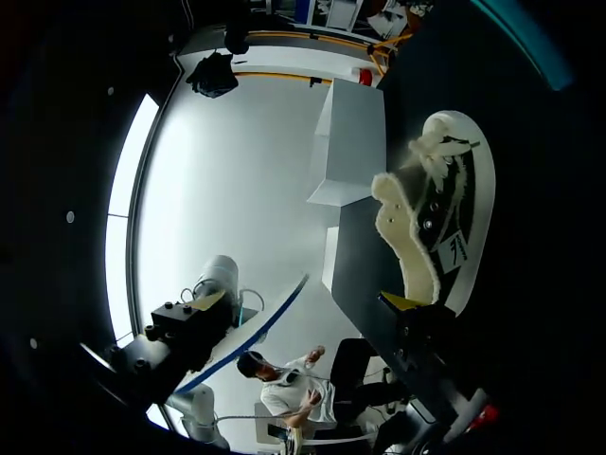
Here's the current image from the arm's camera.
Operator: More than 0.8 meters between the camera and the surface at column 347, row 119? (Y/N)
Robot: N
